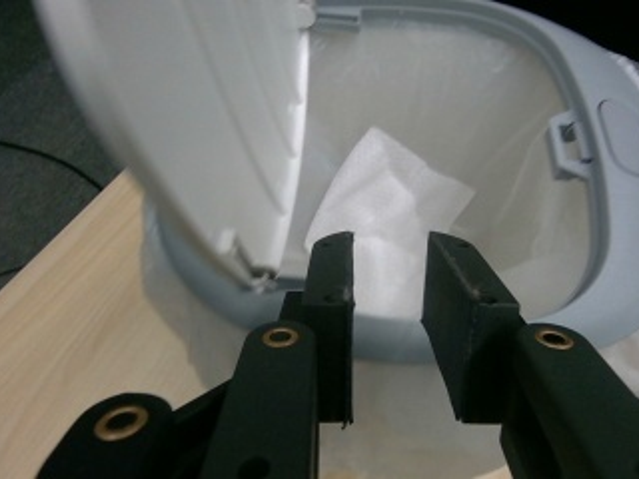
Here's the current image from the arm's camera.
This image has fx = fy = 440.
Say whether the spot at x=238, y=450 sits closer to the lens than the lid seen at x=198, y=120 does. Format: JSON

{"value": true}

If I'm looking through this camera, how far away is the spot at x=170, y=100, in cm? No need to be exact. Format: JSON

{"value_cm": 10}

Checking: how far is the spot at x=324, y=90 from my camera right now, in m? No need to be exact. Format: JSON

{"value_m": 0.24}

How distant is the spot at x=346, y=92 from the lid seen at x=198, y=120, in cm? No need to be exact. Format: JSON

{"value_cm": 15}

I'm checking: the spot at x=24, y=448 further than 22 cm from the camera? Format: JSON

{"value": true}

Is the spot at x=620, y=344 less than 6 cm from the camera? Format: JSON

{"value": false}

